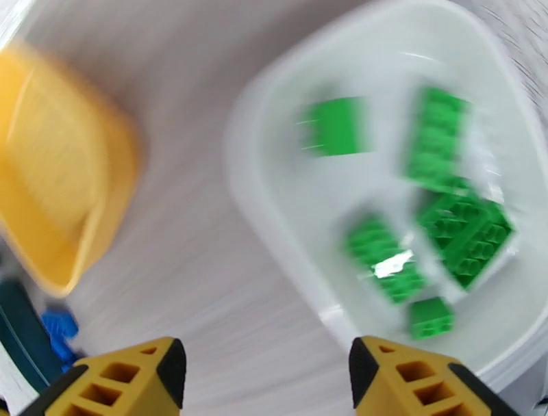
Prompt: If this photo were printed on clear film and viewed from the back, would the green brick at pixel (335, 120) be on the left or right of the small green studded plastic lego at pixel (431, 315)?
A: left
B: right
Response: B

Prompt: Exchanging the small green studded plastic lego at pixel (431, 315) with the green brick at pixel (335, 120), does the green brick at pixel (335, 120) travel toward the image's left or right side?
A: left
B: right
Response: B

